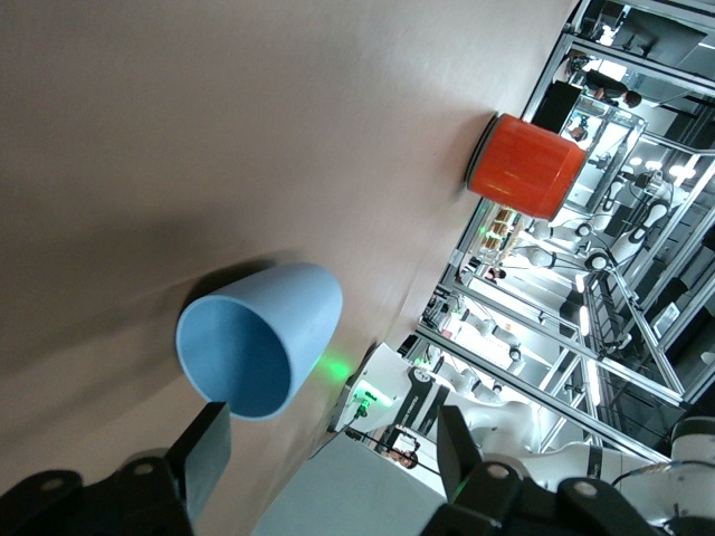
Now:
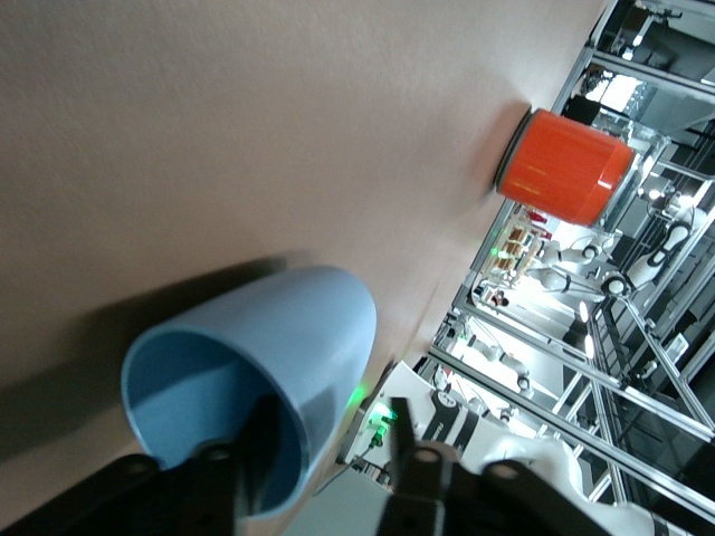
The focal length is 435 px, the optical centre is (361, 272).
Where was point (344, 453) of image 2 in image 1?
[334, 423]
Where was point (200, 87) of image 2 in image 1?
[207, 225]
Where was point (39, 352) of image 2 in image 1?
[129, 371]
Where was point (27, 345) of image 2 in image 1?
[124, 368]
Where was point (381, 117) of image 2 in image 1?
[331, 187]
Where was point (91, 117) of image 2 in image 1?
[155, 260]
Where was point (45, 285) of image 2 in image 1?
[133, 339]
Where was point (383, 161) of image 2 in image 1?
[338, 211]
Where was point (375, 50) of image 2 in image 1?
[320, 155]
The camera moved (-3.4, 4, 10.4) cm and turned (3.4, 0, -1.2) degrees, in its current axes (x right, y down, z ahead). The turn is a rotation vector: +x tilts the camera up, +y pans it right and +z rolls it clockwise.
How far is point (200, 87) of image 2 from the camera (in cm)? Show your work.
Same point in image 1: (207, 225)
Lens distortion: small
Corrected for the turn = (207, 225) rotated by (-3.4, 0, 1.2) degrees = (208, 248)
Disparity in y = 248 − 87 = 161 px
Pixels from centre = 248 − 272 = -24 px
Depth = (focal length × move down − pixels from centre × move ahead) ÷ disparity = (435 × 4 − (-24) × 10.4) ÷ 161 = (1740 − (-249.6)) ÷ 161 = 1989.6 ÷ 161 = 12.4 cm
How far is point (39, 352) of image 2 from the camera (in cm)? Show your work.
Same point in image 1: (129, 371)
Lens distortion: small
Corrected for the turn = (129, 371) rotated by (-3.4, 0, 1.2) degrees = (123, 394)
Disparity in x = 123 − 39 = 84 px
Pixels from centre = 123 − 361 = -238 px
Depth = (focal length × move right − pixels from centre × move ahead) ÷ disparity = (435 × (-3.4) − (-238) × 10.4) ÷ 84 = (-1479 − (-2475.2)) ÷ 84 = 996.2 ÷ 84 = 11.9 cm
